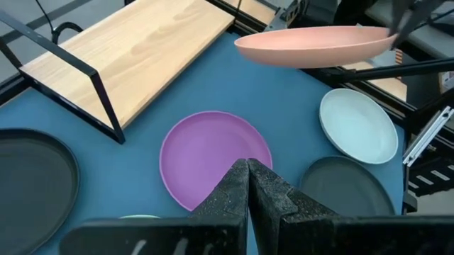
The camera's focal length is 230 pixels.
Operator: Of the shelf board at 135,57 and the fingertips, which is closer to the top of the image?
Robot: the shelf board at 135,57
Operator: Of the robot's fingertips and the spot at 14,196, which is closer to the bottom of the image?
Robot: the spot at 14,196
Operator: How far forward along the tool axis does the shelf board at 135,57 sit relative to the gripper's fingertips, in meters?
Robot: 0.358 meters
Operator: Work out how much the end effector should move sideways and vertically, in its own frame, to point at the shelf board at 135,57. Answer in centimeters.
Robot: left 19.0 centimeters / up 3.6 centimeters
